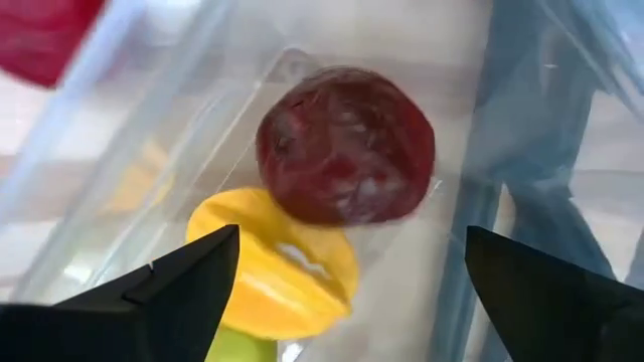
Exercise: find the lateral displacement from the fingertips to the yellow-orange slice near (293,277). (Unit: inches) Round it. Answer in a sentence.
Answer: Taken left-right from the claw, the yellow-orange slice near (293,277) is located 1 in to the left.
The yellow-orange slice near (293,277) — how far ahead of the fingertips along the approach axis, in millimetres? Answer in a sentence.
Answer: Only counting the approach direction, the yellow-orange slice near (293,277) is forward of the fingertip plane by 38 mm.
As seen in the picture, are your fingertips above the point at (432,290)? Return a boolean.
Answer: True.
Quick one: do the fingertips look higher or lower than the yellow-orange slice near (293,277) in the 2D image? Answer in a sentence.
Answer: The fingertips are higher in the 2D image.
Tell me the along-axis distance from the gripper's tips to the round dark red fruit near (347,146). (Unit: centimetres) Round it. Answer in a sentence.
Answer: In the pointing direction, the distance still to close between the jaws and the round dark red fruit near (347,146) is 3 cm.
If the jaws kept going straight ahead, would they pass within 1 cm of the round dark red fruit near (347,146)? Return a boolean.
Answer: False
